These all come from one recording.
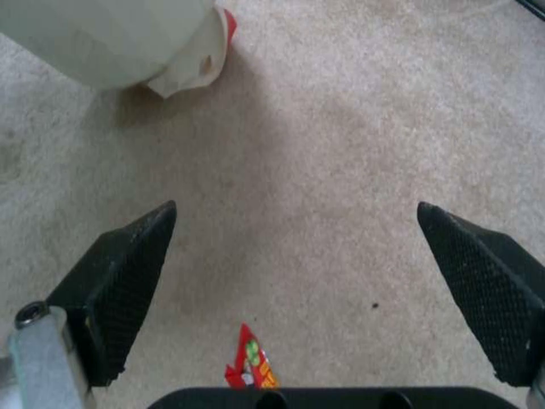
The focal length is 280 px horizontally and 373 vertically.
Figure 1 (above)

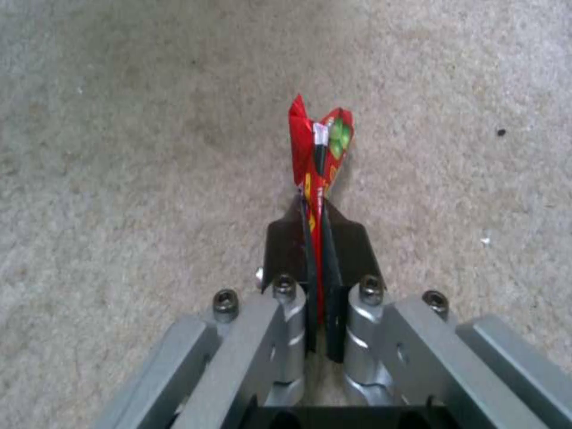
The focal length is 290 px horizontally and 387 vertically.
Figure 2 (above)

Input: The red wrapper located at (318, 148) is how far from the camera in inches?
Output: Estimated at 5.2 inches.
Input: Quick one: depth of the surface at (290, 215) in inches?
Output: Maybe 4.9 inches.
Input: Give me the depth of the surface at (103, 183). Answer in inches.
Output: Around 5.7 inches.
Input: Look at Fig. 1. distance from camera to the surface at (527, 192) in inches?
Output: Close to 13.9 inches.
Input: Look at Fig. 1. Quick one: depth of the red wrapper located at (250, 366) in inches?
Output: 9.4 inches from the camera.
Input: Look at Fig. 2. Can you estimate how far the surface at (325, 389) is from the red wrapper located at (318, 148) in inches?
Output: roughly 3.0 inches
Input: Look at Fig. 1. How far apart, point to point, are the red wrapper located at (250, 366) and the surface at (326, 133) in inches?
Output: The distance is about 9.3 inches.
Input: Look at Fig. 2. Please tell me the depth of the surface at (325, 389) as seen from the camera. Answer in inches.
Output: I'd say 4.5 inches.
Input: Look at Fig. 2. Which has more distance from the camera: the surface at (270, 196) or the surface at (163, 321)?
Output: The surface at (270, 196).
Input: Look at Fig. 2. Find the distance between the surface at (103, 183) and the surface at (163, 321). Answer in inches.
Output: The distance is about 2.6 inches.
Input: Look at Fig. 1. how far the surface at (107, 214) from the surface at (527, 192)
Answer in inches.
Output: Around 20.0 inches, point to point.
